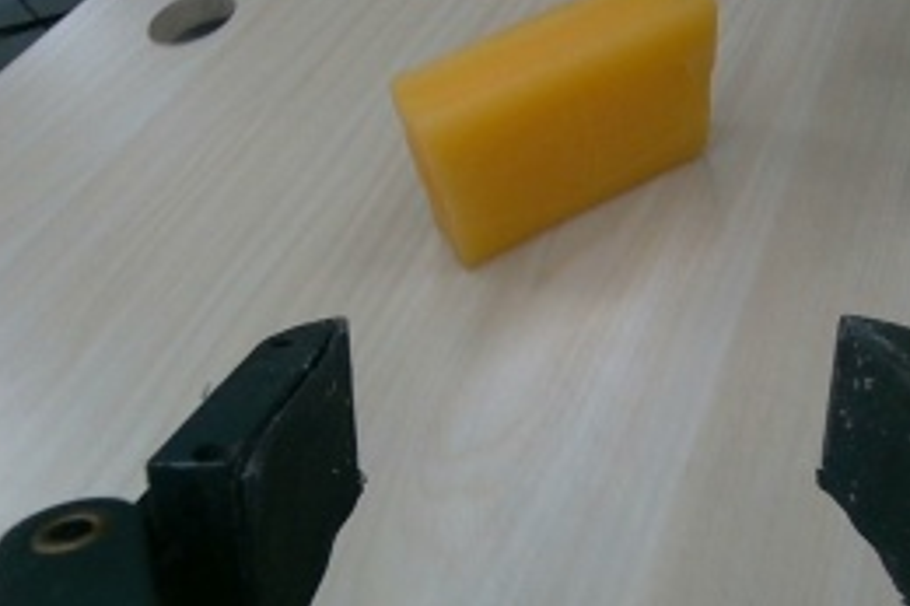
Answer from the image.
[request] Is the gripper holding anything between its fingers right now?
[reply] No, it's empty.
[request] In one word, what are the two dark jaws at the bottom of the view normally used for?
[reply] Gripping
[request] In the real world, how long is the block located at column 561, row 110?
[reply] 108mm.
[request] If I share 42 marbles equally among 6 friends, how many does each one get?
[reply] Each friend gets 7 marbles.
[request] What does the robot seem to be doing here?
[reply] It seems to be approaching a yellow-orange block on a table with its gripper open.
